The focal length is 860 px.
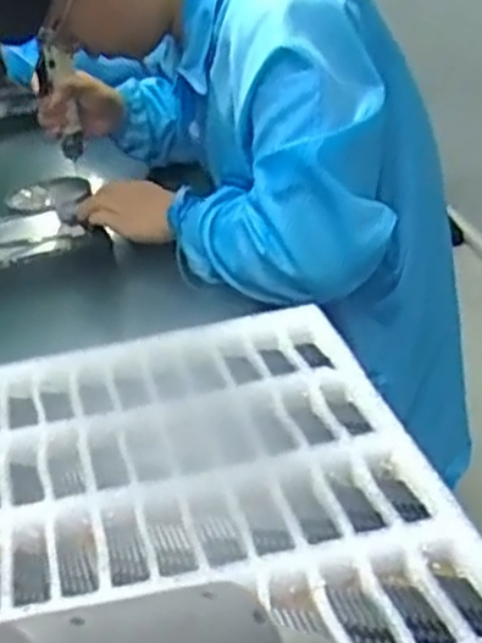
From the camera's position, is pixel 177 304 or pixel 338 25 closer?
pixel 338 25

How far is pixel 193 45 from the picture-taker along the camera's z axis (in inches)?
33.49

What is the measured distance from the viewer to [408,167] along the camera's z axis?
32.27 inches

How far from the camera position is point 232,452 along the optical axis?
507 millimetres

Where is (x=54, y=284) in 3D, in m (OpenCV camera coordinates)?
(-0.201, -0.039, 0.919)

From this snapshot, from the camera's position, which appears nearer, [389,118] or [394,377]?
[389,118]

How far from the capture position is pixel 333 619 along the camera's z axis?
15.00 inches

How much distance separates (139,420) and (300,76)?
35.2 centimetres

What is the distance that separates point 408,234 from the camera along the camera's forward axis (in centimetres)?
85.0

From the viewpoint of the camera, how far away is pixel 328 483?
46.4cm

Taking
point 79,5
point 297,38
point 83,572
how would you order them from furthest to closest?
point 79,5 → point 297,38 → point 83,572

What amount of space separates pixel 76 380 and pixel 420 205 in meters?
0.420

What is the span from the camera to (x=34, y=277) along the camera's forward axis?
912 millimetres

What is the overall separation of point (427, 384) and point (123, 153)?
496 mm

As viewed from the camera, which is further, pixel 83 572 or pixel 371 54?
pixel 371 54

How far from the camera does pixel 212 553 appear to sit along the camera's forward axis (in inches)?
16.75

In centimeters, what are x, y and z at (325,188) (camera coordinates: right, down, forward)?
(6.9, -11.0, 74.2)

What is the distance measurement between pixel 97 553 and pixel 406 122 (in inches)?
20.75

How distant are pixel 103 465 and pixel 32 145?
81.7cm

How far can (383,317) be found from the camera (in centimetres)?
89.3

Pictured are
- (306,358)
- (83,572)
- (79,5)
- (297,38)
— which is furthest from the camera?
(79,5)

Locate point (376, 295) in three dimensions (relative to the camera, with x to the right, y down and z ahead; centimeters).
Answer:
(13.4, -2.4, 87.7)

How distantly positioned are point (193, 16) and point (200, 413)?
1.488 ft
